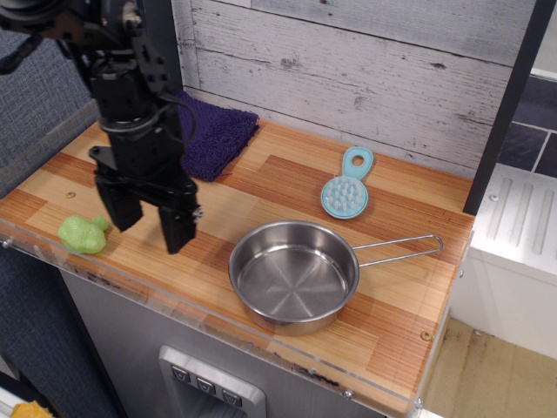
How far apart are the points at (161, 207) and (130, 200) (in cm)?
6.1
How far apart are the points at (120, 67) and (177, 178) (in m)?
0.084
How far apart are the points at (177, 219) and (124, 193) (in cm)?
6.7
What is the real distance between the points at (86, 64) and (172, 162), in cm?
9.0
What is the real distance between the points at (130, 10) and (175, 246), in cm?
17.0
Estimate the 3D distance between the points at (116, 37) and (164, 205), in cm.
12.5
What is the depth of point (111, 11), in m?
0.285
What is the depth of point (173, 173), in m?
0.380
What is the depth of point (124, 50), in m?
0.353
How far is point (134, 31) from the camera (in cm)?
30.7
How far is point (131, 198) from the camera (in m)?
0.429
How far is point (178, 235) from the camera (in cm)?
38.9
